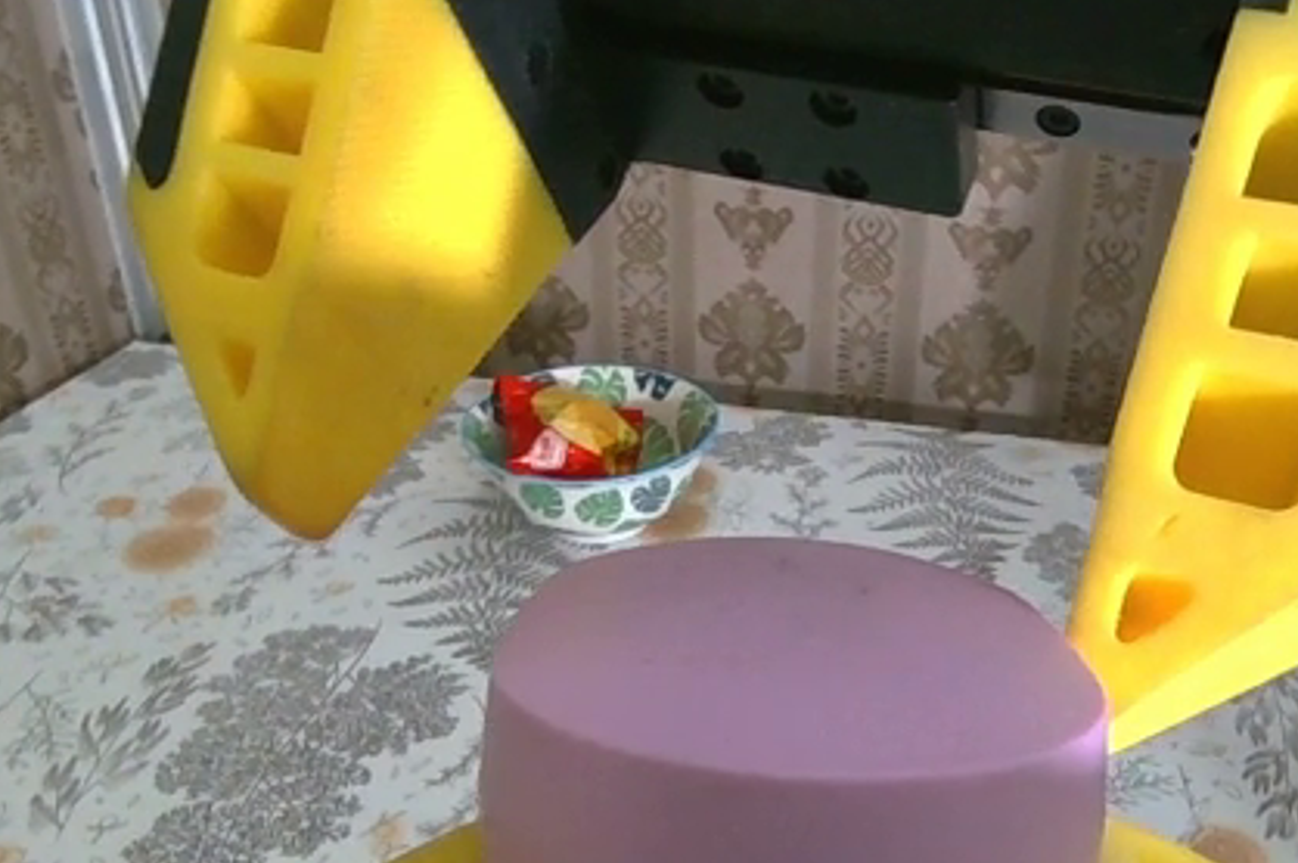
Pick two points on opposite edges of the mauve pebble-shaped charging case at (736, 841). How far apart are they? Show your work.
Real size ~ 3.5 cm
Edge pixels: (482, 829), (1093, 859)
Size in pixels = sqrt((1093 - 482)**2 + (859 - 829)**2) = 612 px
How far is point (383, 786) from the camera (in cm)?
44.1
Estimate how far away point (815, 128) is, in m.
0.161
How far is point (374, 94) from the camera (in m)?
0.123
